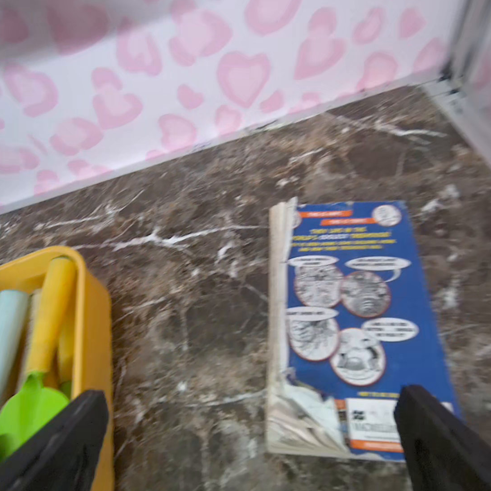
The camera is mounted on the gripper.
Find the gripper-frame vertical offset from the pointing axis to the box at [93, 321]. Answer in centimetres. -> 10 down
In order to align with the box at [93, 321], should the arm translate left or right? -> left
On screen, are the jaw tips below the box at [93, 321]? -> yes
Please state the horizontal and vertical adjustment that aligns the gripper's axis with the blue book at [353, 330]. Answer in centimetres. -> 8 to the right; 8 down
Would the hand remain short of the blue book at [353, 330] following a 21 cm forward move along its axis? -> no
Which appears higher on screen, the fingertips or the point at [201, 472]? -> the fingertips
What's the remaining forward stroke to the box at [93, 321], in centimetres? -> 15
